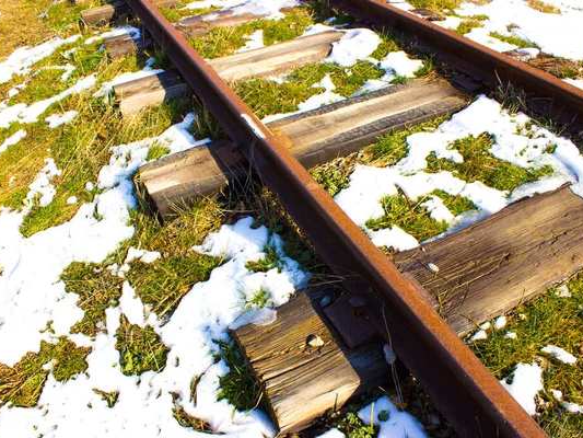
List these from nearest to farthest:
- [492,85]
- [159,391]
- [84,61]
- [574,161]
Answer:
[159,391] → [574,161] → [492,85] → [84,61]

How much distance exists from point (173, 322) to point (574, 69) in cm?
372

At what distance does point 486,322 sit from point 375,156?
1.53 metres

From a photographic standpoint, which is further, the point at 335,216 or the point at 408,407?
the point at 335,216

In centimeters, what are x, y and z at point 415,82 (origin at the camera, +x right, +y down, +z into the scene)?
(101, -112, 412)

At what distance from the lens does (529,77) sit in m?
3.60

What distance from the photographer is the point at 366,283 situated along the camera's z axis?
2352 millimetres

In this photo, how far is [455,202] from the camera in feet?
10.00

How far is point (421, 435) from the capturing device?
6.54 feet

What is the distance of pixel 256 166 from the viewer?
3245mm

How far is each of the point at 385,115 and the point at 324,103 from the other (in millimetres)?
588

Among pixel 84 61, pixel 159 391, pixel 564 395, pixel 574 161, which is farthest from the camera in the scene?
pixel 84 61

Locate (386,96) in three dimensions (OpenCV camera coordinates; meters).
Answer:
(0.75, -0.96, 3.95)

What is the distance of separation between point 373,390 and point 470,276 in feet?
2.47

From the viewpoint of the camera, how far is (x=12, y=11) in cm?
775

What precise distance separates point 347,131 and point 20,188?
8.57ft

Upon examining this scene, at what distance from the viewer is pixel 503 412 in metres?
1.63

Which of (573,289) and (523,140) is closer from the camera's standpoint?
(573,289)

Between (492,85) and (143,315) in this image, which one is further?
(492,85)

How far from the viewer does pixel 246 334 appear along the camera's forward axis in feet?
7.83

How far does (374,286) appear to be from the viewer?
2283mm

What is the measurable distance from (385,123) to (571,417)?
230cm

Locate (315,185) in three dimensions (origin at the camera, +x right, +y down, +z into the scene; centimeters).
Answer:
(13, -18, 273)
